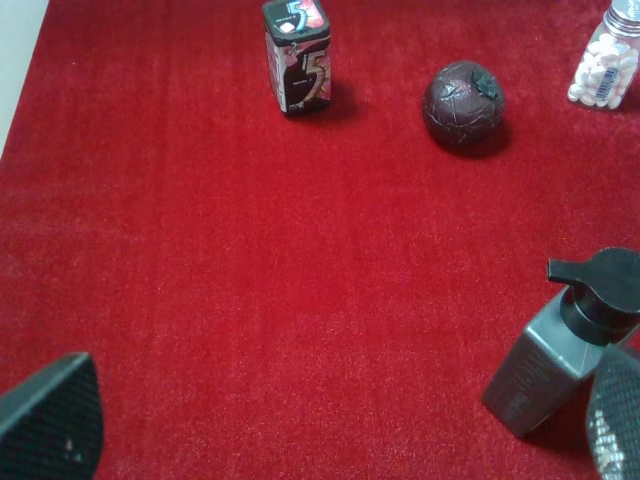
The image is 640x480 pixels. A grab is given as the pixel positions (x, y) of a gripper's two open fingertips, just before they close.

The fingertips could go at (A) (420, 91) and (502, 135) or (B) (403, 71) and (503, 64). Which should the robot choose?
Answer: A

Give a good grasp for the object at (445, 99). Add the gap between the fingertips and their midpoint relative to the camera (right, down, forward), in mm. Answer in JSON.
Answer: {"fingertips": [[407, 101], [515, 124]], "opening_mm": 81, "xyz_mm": [102, -99, 459]}

